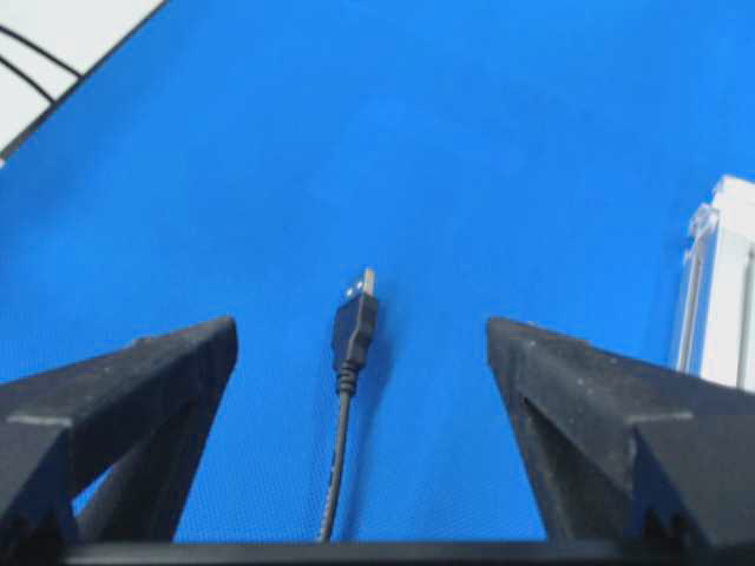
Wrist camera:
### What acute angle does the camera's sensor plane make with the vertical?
53°.

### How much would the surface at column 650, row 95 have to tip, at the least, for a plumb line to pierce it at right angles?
0°.

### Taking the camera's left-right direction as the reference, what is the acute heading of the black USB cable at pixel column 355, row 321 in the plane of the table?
84°.

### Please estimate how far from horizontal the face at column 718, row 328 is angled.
1°.

